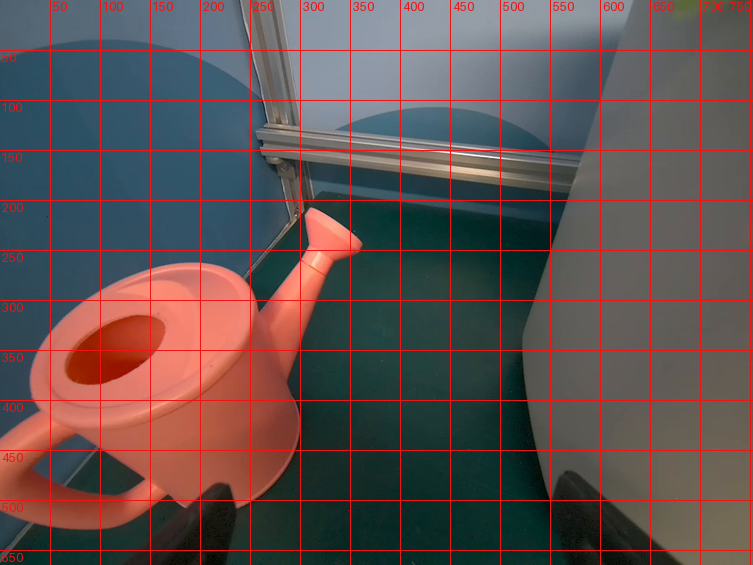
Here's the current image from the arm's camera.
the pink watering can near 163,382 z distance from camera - 5 inches
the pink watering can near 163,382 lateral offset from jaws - 4 inches left
